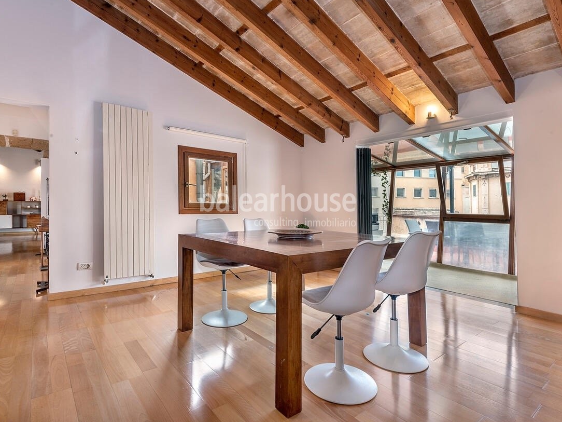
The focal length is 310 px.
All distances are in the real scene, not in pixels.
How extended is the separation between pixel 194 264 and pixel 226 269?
1.81 m

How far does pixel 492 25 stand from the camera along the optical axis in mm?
2591

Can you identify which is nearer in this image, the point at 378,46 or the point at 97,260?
the point at 378,46

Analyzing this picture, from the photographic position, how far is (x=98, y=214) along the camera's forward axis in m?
3.69

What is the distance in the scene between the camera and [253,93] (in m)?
4.18

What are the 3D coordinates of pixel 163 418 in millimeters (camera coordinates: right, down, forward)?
(-568, 1000, 1492)

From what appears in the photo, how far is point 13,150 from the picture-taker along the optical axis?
30.3 feet

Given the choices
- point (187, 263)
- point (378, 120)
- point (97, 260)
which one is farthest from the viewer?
point (378, 120)

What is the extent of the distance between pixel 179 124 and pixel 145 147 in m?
0.61

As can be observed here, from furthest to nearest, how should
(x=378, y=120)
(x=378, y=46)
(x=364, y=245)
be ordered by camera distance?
(x=378, y=120) → (x=378, y=46) → (x=364, y=245)

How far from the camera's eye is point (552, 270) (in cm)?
291

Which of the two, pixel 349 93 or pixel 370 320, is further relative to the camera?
pixel 349 93

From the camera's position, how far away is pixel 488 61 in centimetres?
269

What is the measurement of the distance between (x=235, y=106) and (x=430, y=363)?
418 centimetres

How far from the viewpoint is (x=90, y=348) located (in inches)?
88.3

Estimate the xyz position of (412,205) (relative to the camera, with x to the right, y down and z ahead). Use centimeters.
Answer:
(275, -11, 645)

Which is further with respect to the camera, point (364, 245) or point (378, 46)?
point (378, 46)

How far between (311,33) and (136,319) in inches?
129

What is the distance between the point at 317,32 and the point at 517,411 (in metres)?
3.00

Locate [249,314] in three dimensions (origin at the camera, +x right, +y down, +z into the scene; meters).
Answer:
(-0.31, 1.00, 2.97)

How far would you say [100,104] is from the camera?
369 centimetres

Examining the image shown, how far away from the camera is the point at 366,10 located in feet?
7.95

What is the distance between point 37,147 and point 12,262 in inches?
82.3
